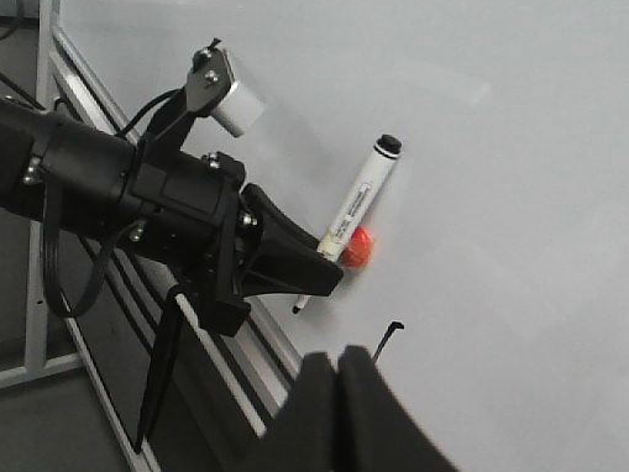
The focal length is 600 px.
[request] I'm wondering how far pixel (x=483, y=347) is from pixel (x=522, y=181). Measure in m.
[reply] About 0.095 m apart.
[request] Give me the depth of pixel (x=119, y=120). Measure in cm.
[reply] Roughly 67.8 cm from the viewpoint.
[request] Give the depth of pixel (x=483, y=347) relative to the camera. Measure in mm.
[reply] Close to 325 mm.
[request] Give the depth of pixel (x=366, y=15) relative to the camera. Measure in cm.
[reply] Close to 35.5 cm.
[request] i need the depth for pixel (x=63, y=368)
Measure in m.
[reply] The depth is 1.304 m.
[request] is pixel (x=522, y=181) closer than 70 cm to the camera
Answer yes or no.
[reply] Yes
